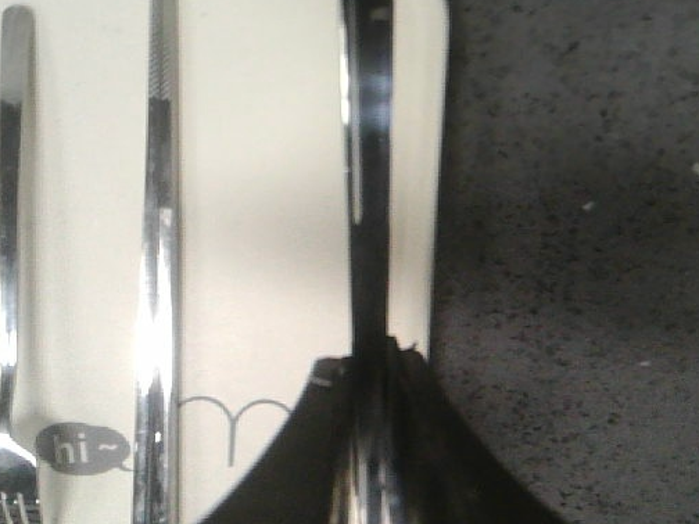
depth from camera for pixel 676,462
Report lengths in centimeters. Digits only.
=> 23.2
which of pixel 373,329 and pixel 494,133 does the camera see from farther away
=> pixel 494,133
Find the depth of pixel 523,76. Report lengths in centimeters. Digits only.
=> 21.9
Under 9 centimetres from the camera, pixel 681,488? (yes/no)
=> No
